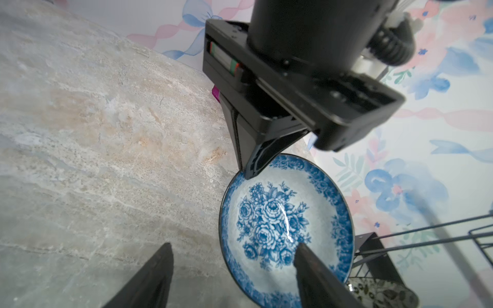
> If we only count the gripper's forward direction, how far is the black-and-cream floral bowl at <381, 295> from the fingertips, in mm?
about 80 millimetres
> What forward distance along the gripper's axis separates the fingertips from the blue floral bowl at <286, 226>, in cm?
about 6.1 centimetres
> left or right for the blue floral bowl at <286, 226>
right
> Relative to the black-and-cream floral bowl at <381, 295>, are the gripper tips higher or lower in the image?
higher
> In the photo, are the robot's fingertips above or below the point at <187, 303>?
above
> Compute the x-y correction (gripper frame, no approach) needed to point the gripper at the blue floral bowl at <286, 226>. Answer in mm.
right: 50 millimetres; down: 49 millimetres
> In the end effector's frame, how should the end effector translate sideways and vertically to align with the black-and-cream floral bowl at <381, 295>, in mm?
right: 215 millimetres; down: 200 millimetres
